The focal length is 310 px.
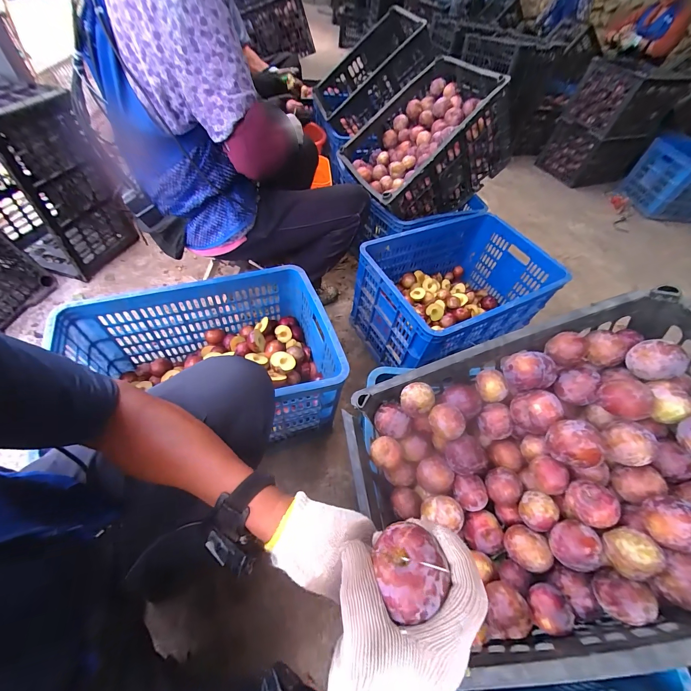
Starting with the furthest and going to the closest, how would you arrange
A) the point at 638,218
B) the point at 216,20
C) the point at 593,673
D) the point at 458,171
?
the point at 638,218 > the point at 458,171 > the point at 216,20 > the point at 593,673

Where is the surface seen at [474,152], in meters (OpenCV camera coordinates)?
(0.417, -0.621, 1.001)

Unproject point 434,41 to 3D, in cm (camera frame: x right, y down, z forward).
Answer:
(56.2, -191.5, 195.7)

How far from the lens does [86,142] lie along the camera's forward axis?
2.922ft

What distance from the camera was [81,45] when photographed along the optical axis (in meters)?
0.571

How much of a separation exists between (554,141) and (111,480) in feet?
9.001

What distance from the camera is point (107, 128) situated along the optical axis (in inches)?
25.48

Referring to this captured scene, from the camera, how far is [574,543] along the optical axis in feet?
1.225

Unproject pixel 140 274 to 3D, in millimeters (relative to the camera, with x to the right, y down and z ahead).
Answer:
(-753, -259, 1139)

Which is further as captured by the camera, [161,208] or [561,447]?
[161,208]

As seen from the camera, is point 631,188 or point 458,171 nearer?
point 458,171

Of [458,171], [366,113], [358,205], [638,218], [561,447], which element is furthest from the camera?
[638,218]

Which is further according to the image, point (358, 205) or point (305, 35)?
point (305, 35)

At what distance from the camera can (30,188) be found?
2.845ft

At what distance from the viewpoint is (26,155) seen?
0.917 meters

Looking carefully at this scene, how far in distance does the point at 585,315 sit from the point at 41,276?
146.7 centimetres

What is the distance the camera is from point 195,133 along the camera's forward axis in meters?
0.606

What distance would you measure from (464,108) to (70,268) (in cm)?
143.6

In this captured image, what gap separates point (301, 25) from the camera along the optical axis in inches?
71.98

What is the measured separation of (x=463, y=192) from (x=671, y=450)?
3.251ft

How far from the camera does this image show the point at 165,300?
0.719m

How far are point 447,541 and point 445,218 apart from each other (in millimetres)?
983

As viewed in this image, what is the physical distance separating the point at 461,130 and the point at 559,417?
869 mm
